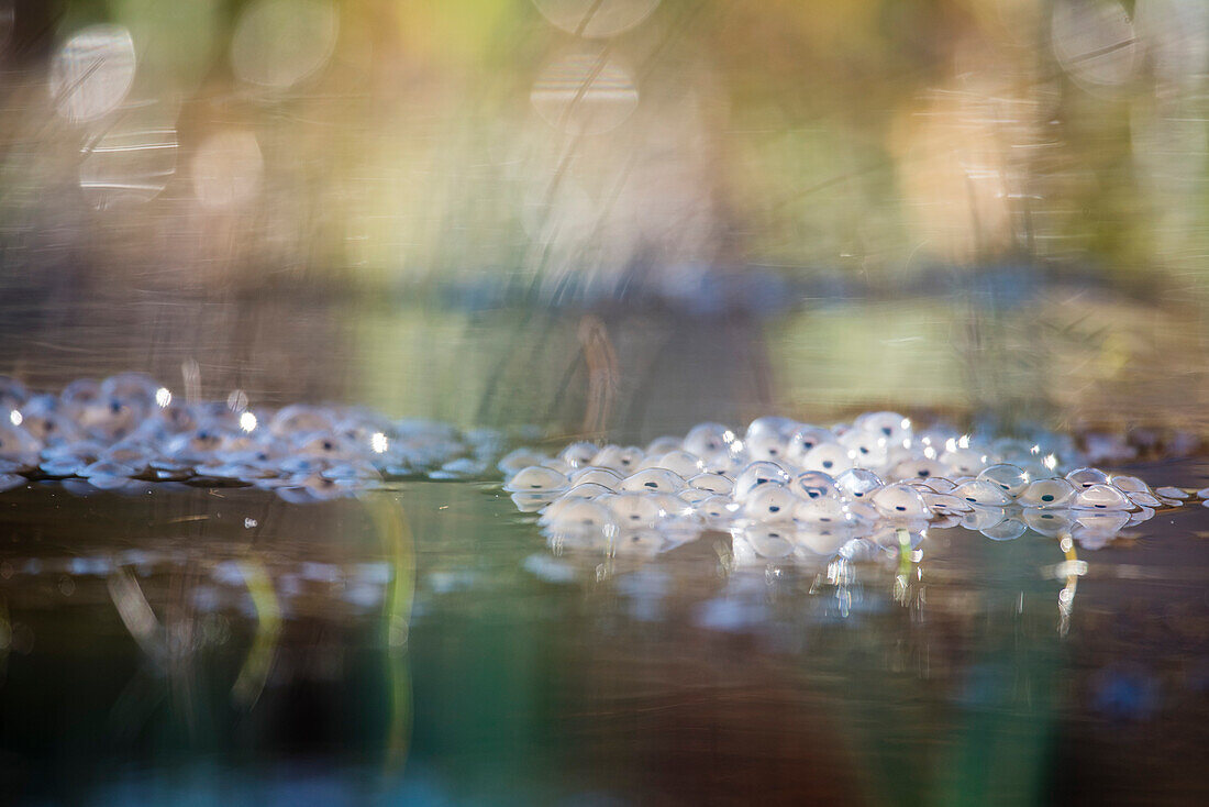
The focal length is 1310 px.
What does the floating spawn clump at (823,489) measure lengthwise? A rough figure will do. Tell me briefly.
12 cm end to end.

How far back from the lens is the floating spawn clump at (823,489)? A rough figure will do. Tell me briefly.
22 cm, roughly.

